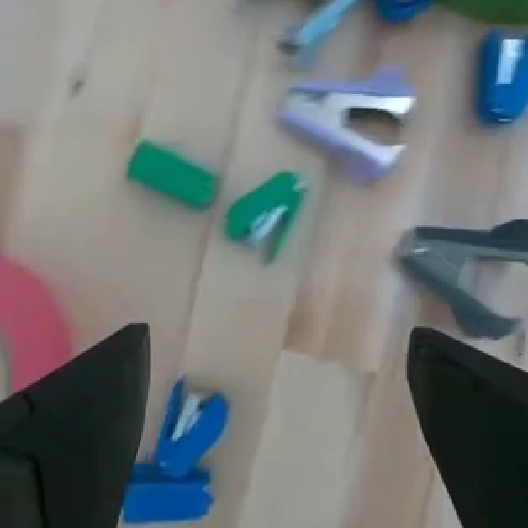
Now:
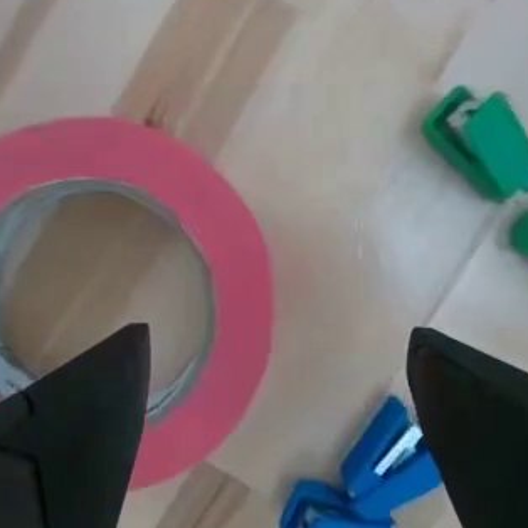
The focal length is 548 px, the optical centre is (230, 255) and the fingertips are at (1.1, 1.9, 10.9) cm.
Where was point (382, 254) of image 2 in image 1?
[141, 278]
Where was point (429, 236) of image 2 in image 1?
[170, 251]
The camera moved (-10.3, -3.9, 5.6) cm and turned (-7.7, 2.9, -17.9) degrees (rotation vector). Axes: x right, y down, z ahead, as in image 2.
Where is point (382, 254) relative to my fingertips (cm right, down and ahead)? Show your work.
Same point in image 1: (141, 278)
Lens distortion: small
Without the rotation = (141, 278) rotated by (7.7, -2.9, 17.9) degrees = (121, 172)
Parallax in x = 121 − 382 = -261 px
Pixels from centre = 121 − 230 = -109 px
Depth = (focal length × move right − pixels from centre × move ahead) ÷ parallax = (548 × (-10.3) − (-109) × 5.6) ÷ (-261) = (-5644.4 − (-610.4)) ÷ (-261) = -5034 ÷ (-261) = 19.3 cm
Right of the camera = (x − centre x) × depth ÷ focal length = (382 − 230) × 19.3 ÷ 548 = 5.4 cm
Down from the camera = (y − centre y) × depth ÷ focal length = (254 − 255) × 19.3 ÷ 548 = 0.0 cm
Offset = (right, down, depth) − fingertips = (5.4, 0.0, 19.3) − (1.1, 1.9, 10.9) = (4.3, -1.9, 8.4) cm
Between the fingers? no
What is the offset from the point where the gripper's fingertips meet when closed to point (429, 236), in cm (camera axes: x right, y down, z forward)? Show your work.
Same point in image 1: (170, 251)
Lens distortion: small
Without the rotation = (170, 251) rotated by (7.7, -2.9, 17.9) degrees = (157, 155)
Parallax in x = 157 − 429 = -272 px
Pixels from centre = 157 − 230 = -73 px
Depth = (focal length × move right − pixels from centre × move ahead) ÷ parallax = (548 × (-10.3) − (-73) × 5.6) ÷ (-272) = (-5644.4 − (-408.8)) ÷ (-272) = -5235.6 ÷ (-272) = 19.2 cm
Right of the camera = (x − centre x) × depth ÷ focal length = (429 − 230) × 19.2 ÷ 548 = 7.0 cm
Down from the camera = (y − centre y) × depth ÷ focal length = (236 − 255) × 19.2 ÷ 548 = -0.7 cm
Offset = (right, down, depth) − fingertips = (7.0, -0.7, 19.2) − (1.1, 1.9, 10.9) = (5.9, -2.6, 8.3) cm
Between the fingers? no
